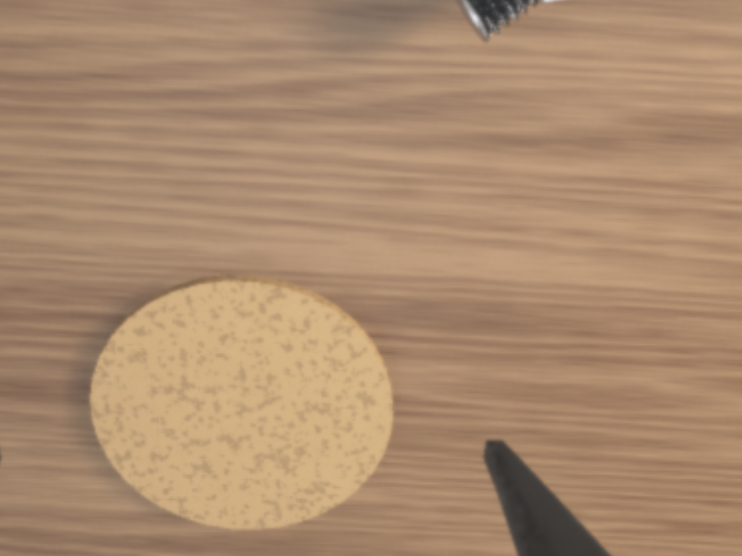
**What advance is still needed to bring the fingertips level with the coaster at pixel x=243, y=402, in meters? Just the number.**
0.059

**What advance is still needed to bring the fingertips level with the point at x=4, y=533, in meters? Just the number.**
0.065

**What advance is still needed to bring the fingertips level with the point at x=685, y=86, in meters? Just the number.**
0.059

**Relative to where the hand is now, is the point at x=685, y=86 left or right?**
right

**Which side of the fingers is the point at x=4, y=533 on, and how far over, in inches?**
left: 3.4

